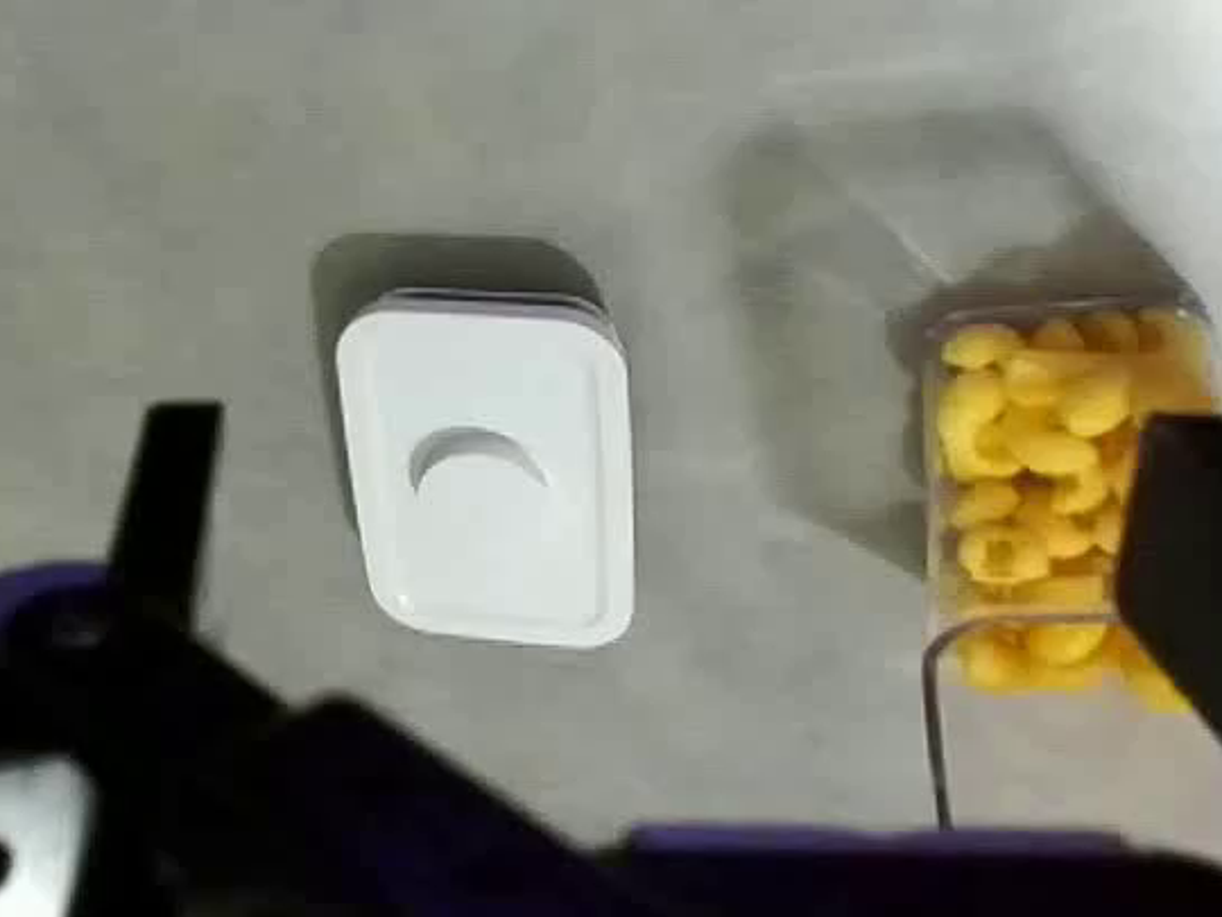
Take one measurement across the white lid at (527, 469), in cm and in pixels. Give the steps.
True span ≈ 10.8 cm
Edge pixels: (349, 469), (630, 469)
Span in pixels = 630 - 349 = 281 px
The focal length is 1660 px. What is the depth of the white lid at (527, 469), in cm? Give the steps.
Depth = focal length × true span / span in pixels = 1660 × 10.8 / 281 = 63.8 cm
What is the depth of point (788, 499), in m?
0.638
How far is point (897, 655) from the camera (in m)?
0.670
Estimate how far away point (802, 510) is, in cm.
63.9
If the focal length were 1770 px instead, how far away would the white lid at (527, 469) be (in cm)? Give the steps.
Depth = focal length × true span / span in pixels = 1770 × 10.8 / 281 = 68.0 cm
